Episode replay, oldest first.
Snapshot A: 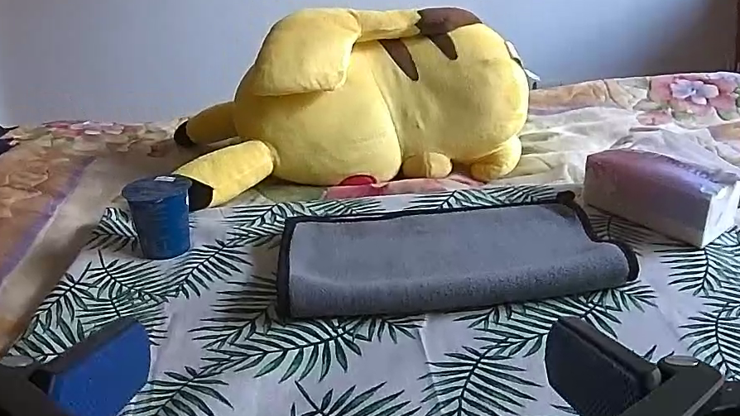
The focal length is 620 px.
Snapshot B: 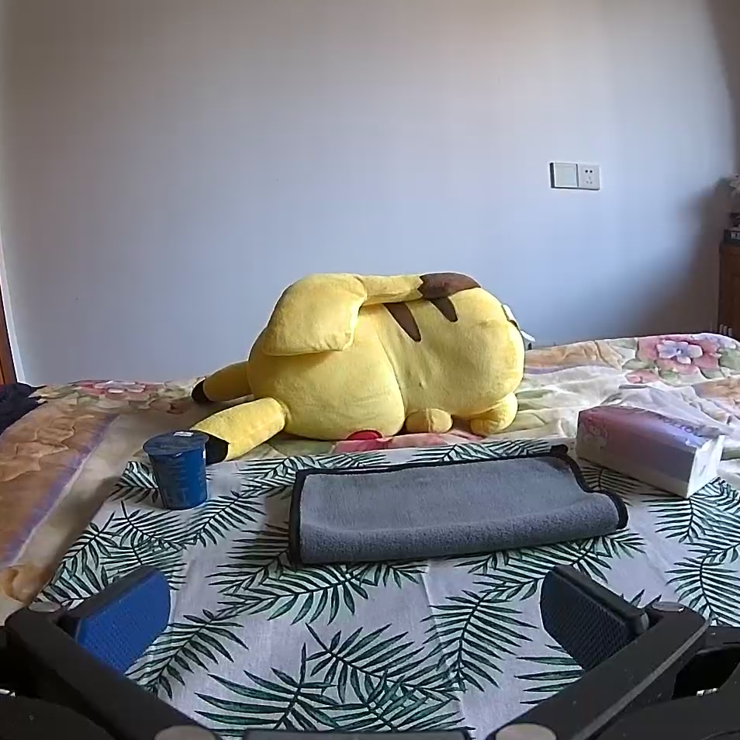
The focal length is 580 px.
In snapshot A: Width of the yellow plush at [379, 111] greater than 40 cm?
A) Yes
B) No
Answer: B
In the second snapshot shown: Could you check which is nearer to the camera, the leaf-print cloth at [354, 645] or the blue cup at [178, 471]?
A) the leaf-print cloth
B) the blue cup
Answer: A
